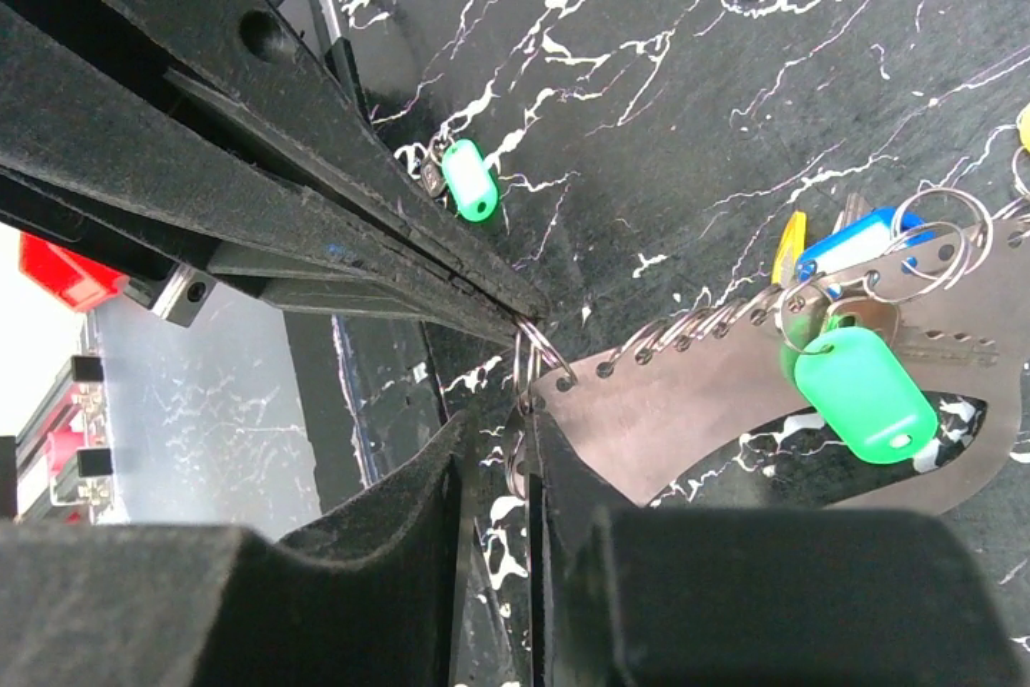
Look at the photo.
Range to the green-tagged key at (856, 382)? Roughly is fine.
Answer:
15 cm.
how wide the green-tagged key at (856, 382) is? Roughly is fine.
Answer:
2 cm.
